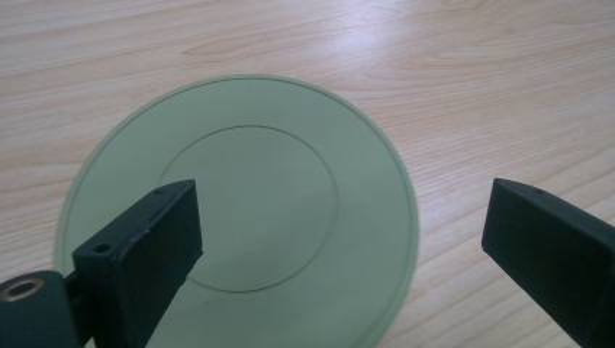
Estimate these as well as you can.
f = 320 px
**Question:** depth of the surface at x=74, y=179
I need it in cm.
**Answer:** About 14.9 centimetres

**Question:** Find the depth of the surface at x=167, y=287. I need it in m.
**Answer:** About 0.075 metres

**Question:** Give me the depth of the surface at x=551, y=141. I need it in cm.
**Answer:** About 18.1 centimetres

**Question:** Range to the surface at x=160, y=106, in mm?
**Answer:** About 173 millimetres

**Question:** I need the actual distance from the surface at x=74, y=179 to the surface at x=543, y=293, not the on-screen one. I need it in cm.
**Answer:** About 18.6 centimetres

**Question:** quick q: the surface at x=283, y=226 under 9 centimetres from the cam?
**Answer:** No

